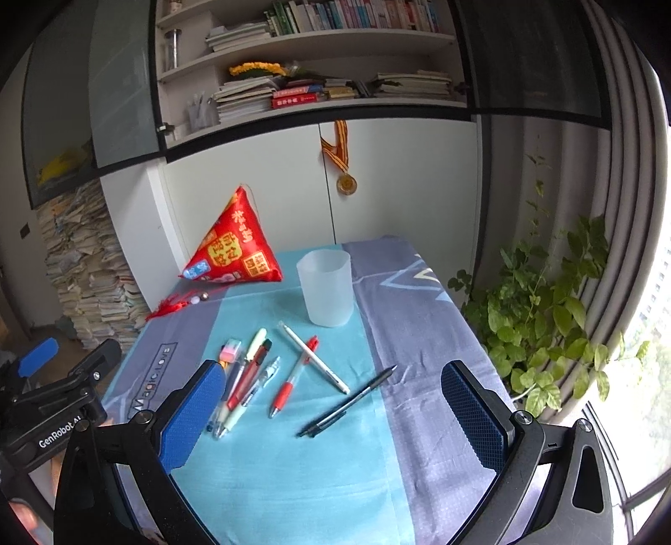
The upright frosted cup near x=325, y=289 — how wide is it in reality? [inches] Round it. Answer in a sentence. Side to side, the width of the upright frosted cup near x=325, y=289 is about 3 in.
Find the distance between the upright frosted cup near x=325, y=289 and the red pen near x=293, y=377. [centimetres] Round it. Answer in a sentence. The red pen near x=293, y=377 lies at a distance from the upright frosted cup near x=325, y=289 of about 12 cm.
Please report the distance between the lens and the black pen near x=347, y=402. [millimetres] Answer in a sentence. From the lens, the black pen near x=347, y=402 is about 262 mm away.
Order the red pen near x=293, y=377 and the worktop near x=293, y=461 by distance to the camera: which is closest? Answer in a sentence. Of the red pen near x=293, y=377 and the worktop near x=293, y=461, the shallower in depth is the worktop.
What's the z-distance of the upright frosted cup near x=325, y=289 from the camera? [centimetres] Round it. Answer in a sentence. The distance between the lens and the upright frosted cup near x=325, y=289 is 34 cm.
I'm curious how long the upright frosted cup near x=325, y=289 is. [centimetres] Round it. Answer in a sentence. The maximum extent of the upright frosted cup near x=325, y=289 is roughly 12 cm.
